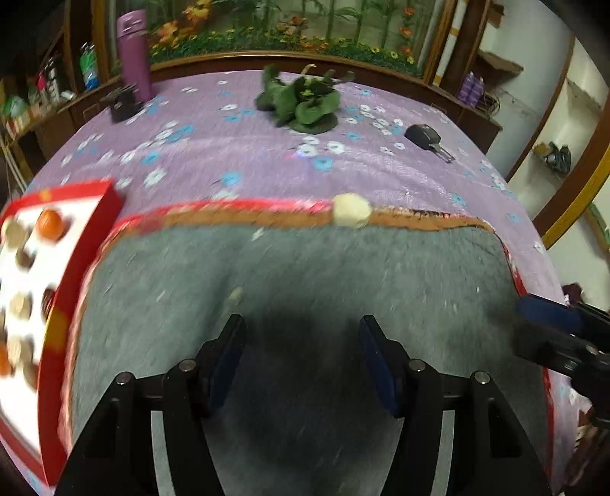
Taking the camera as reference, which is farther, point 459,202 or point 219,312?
point 459,202

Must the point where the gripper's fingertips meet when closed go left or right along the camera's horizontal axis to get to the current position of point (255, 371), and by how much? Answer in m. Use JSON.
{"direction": "left", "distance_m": 0.025}

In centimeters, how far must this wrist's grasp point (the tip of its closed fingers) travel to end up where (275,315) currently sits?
1.6

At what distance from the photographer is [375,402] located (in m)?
0.11

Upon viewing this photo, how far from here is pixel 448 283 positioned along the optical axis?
0.16 m

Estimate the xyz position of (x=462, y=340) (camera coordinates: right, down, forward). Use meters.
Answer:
(0.117, 0.061, 0.136)

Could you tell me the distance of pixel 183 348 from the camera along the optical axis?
11.2cm

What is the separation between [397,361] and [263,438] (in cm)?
7.9

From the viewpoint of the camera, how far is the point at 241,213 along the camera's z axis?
0.16m

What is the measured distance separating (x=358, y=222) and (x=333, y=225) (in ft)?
0.06

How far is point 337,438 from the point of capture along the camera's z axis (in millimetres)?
97

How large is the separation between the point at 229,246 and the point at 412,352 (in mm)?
137

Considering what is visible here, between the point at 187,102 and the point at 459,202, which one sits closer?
the point at 459,202

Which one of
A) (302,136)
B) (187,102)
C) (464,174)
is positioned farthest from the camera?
(187,102)

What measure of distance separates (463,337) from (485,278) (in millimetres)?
71

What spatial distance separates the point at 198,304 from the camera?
0.13 m

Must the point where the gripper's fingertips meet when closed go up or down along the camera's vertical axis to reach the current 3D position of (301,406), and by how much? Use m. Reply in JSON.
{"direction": "down", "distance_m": 0.043}

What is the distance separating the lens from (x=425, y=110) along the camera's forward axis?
0.41m

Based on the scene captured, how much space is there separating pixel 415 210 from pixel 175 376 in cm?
21.2

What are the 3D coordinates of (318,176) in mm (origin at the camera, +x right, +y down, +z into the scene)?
(15, -76, 210)

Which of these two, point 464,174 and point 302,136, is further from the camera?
point 464,174

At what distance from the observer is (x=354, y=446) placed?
0.10 metres

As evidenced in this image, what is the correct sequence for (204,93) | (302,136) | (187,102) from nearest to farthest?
(302,136) → (187,102) → (204,93)

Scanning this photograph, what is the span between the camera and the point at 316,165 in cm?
22.0

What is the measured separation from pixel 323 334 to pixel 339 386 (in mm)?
32

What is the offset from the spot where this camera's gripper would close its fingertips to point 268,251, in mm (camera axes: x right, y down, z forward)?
(-22, -39, 22)

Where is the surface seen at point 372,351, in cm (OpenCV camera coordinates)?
(3.0, 3.9, 9.1)
